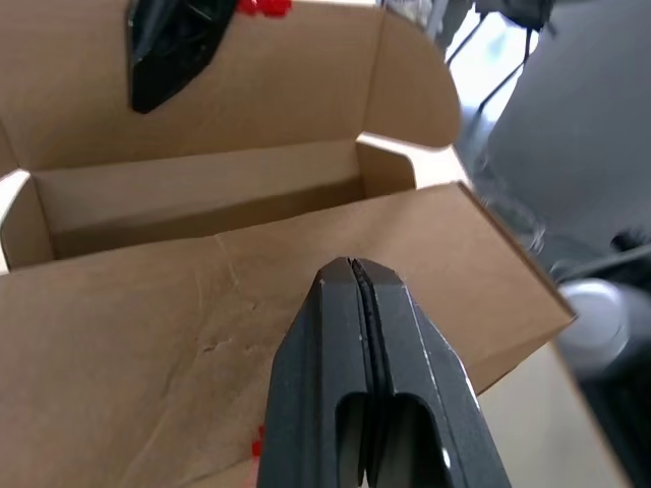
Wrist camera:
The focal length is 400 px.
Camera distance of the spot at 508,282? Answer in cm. 12.6 cm
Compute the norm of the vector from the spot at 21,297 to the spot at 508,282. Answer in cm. 13.9 cm
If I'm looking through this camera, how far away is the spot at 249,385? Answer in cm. 8.9 cm
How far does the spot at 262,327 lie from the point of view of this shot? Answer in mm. 97 mm
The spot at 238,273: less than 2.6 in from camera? no
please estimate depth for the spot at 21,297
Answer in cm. 10.4 cm
